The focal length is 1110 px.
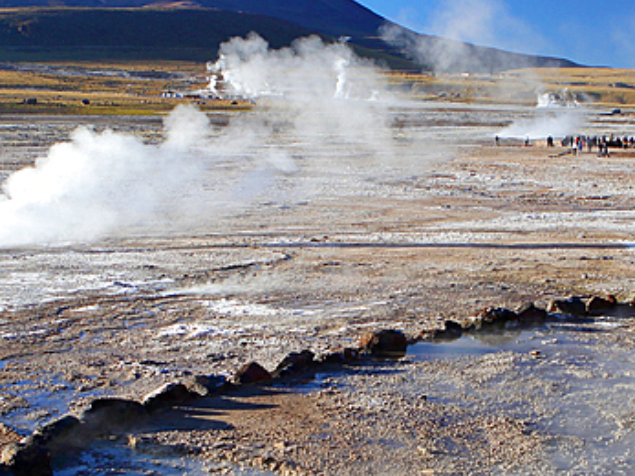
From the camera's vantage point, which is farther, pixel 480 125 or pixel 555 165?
pixel 480 125

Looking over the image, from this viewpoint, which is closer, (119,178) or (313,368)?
(313,368)

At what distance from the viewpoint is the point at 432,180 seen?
27.7m

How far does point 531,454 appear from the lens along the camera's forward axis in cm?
625

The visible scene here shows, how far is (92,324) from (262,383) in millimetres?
2892

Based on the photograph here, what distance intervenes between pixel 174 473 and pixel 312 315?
15.0 feet

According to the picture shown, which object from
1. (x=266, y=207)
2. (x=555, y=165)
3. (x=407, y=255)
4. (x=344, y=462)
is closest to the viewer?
(x=344, y=462)

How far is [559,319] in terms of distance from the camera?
999cm

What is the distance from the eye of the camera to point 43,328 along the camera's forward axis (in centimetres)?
1007

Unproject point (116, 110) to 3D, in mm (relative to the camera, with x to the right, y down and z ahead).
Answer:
(-11674, -7303, 66921)

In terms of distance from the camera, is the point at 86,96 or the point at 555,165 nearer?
the point at 555,165

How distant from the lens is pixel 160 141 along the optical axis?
41745mm

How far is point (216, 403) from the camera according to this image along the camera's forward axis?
7.43 meters

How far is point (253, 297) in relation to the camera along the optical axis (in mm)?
11725

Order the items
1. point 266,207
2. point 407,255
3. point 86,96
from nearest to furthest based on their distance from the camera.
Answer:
point 407,255, point 266,207, point 86,96

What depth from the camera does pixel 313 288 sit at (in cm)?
1225

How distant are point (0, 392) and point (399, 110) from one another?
218 ft

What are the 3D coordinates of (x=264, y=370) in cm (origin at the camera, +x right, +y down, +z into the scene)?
(-38, 96, 799)

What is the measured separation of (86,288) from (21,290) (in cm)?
68

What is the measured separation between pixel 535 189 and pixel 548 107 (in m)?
55.3

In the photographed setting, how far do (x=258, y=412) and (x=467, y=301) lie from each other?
456cm

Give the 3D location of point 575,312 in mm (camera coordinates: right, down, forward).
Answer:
(2388, 684, 10067)

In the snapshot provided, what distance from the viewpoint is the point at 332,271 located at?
1340 centimetres
